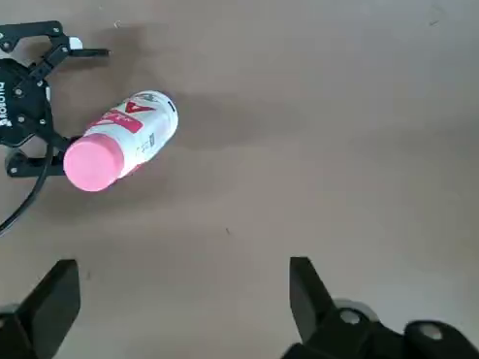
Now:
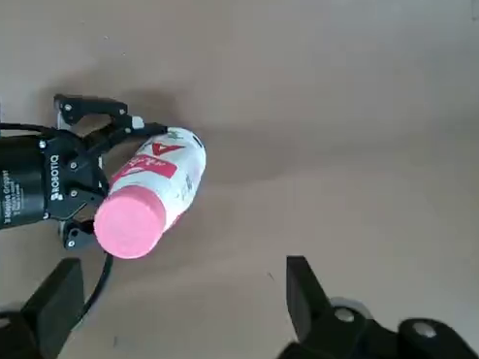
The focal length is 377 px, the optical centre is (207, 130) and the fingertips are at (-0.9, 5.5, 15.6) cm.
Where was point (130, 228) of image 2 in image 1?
[92, 168]
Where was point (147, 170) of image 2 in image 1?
[116, 123]
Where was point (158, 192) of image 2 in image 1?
[121, 143]
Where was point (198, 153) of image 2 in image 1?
[169, 116]
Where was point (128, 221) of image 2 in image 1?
[91, 162]
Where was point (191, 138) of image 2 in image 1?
[166, 102]
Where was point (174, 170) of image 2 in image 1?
[139, 127]
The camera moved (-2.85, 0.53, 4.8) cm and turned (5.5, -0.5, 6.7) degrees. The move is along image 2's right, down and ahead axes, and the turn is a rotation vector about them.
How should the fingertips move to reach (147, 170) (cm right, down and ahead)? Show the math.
Match in image 1: (116, 123)
Lens distortion: small
Corrected for the turn = (116, 123) rotated by (-5.5, 0.5, -6.7) degrees = (121, 170)
Disparity in x = 121 - 147 = -26 px
Pixels from centre = 121 - 207 = -86 px
Depth = (focal length * move right - pixels from centre * move ahead) / disparity = (377 * (-2.85) - (-86) * 4.8) / (-26) = (-1074.45 - (-412.8)) / (-26) = -661.65 / (-26) = 25.4 cm
Right of the camera = (x - centre x) * depth / focal length = (147 - 207) * 25.4 / 377 = -4.0 cm
Down from the camera = (y - centre y) * depth / focal length = (170 - 130) * 25.4 / 377 = 2.7 cm
From the fingertips = (right, down, depth) - fingertips = (-4.0, 2.7, 25.4) - (-0.9, 5.5, 15.6) = (-3.1, -2.8, 9.8) cm
Between the fingers? no
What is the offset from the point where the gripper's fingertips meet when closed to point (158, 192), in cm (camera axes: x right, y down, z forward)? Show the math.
Match in image 1: (121, 143)
Lens distortion: small
Corrected for the turn = (121, 143) rotated by (-5.5, 0.5, -6.7) degrees = (128, 189)
Disparity in x = 128 - 158 = -30 px
Pixels from centre = 128 - 207 = -79 px
Depth = (focal length * move right - pixels from centre * move ahead) / disparity = (377 * (-2.85) - (-79) * 4.8) / (-30) = (-1074.45 - (-379.2)) / (-30) = -695.25 / (-30) = 23.2 cm
Right of the camera = (x - centre x) * depth / focal length = (158 - 207) * 23.2 / 377 = -3.0 cm
Down from the camera = (y - centre y) * depth / focal length = (192 - 130) * 23.2 / 377 = 3.8 cm
From the fingertips = (right, down, depth) - fingertips = (-3.0, 3.8, 23.2) - (-0.9, 5.5, 15.6) = (-2.1, -1.7, 7.6) cm
Between the fingers? no
